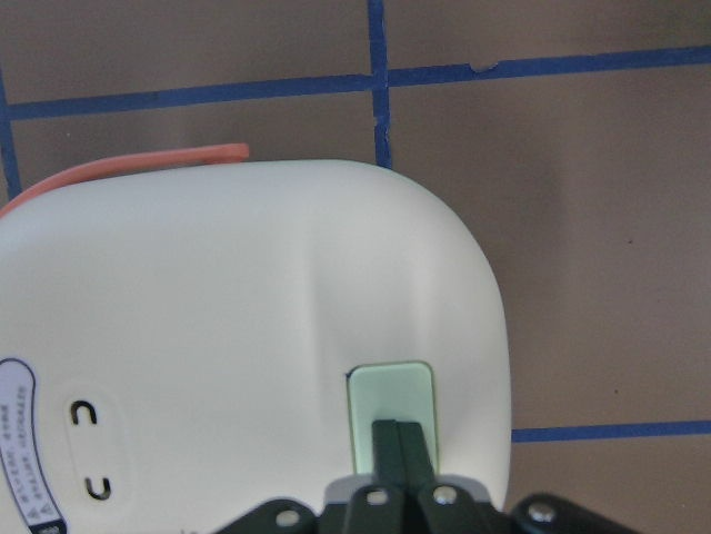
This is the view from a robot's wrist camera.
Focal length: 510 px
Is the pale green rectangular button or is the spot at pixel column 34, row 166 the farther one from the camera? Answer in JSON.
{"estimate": "spot at pixel column 34, row 166"}
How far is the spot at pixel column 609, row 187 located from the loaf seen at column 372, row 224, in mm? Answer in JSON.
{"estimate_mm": null}
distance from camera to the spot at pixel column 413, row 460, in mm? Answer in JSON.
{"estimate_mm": 132}
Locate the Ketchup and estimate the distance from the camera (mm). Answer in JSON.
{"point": null, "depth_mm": null}
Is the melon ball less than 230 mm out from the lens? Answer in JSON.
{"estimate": null}
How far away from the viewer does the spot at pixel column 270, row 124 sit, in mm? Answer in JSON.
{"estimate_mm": 315}
